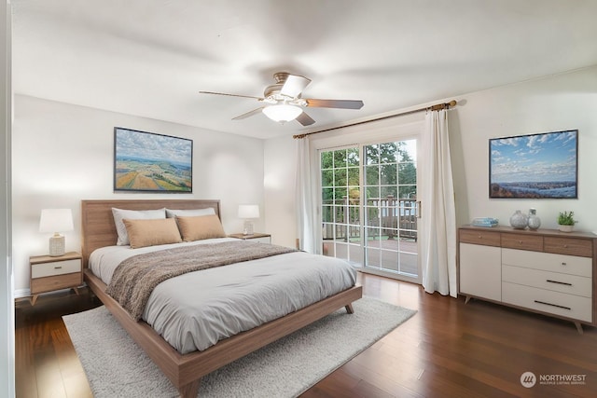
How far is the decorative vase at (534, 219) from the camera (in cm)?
296.3
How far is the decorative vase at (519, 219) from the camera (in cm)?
303.1
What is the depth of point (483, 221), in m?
3.246
